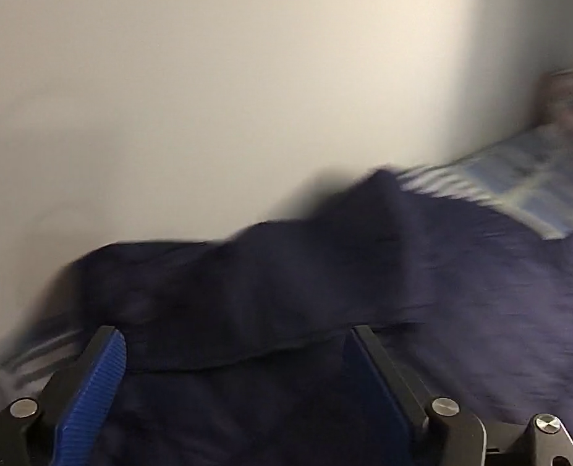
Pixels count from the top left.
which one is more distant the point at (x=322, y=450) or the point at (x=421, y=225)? the point at (x=421, y=225)
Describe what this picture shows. A blurry close view from a gripper shows its fingers at the bottom, dark navy fabric in front of a pale wall, and some striped and checked cloth beyond it.
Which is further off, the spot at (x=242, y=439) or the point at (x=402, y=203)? the point at (x=402, y=203)
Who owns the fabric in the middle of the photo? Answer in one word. Unknown
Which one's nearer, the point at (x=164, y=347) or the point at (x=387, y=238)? the point at (x=164, y=347)
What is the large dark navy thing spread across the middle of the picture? It is a piece of rumpled dark fabric, though the blur makes it hard to tell whether it is a garment or a blanket.
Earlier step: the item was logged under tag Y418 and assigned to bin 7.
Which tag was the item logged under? Tag Y418
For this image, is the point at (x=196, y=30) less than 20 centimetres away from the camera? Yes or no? no
